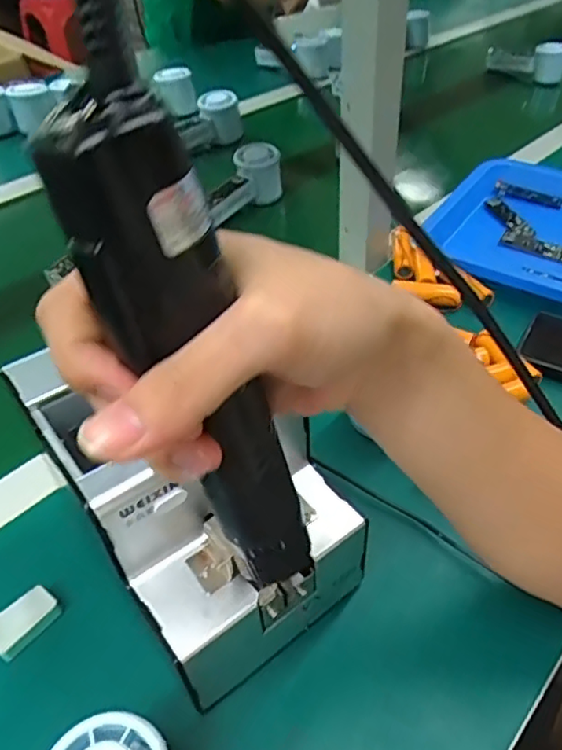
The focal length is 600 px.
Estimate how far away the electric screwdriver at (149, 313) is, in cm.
20.7
